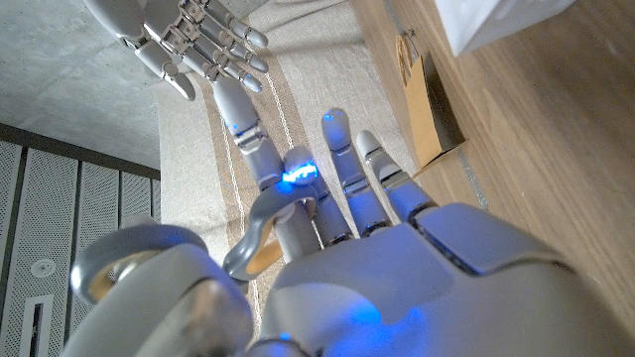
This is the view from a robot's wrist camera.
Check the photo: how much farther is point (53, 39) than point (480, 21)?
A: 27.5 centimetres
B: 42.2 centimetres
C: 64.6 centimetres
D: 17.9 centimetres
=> C
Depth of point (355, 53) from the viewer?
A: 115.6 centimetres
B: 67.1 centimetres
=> B
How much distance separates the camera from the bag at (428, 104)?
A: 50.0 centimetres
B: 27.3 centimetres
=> B
